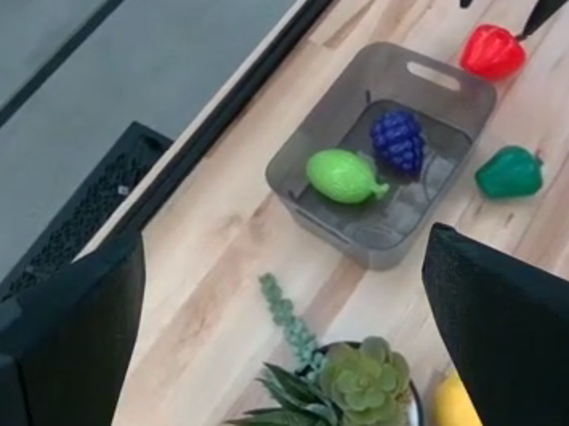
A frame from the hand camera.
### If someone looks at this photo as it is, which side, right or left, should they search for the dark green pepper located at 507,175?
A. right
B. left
A. right

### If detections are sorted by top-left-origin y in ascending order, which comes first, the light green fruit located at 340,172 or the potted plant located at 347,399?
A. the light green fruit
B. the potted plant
A. the light green fruit

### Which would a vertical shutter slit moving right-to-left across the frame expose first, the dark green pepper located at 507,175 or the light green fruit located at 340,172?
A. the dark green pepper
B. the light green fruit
A. the dark green pepper

